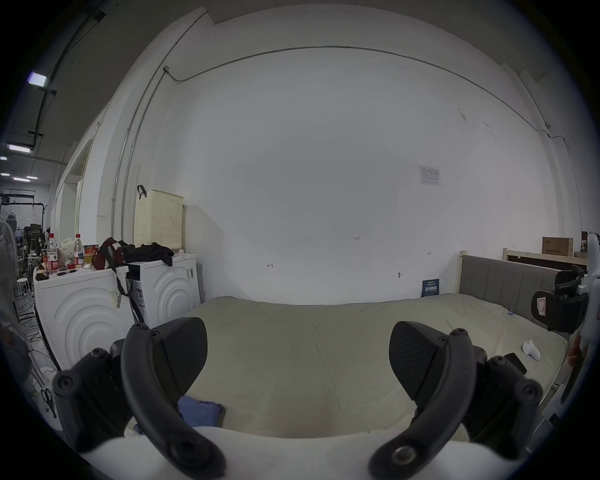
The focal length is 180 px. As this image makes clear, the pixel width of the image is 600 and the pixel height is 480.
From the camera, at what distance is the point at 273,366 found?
0.54 m

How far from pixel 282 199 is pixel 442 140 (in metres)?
1.59

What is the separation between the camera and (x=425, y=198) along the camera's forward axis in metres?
1.16

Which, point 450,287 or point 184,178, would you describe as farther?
point 184,178

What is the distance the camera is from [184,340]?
0.217 feet

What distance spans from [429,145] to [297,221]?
1360mm

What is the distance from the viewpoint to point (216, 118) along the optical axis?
4.398ft

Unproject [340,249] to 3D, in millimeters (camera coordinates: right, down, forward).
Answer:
(288, 66, 1246)

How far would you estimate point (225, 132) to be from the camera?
1331 millimetres

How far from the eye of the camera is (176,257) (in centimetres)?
101.7

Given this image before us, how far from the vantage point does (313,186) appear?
49.66 inches

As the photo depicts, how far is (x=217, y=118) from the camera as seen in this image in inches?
52.73

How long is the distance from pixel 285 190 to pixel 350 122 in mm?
807

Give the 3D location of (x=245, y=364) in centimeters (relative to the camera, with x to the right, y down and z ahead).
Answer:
(-20.4, 46.0, 53.6)

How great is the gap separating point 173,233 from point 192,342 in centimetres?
150.4

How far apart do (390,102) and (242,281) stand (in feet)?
6.72

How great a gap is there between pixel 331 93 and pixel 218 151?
3.767ft

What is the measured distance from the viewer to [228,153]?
1330 mm

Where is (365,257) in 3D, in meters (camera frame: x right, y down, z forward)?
(0.473, 0.123, 1.227)

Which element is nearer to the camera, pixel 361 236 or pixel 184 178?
pixel 361 236
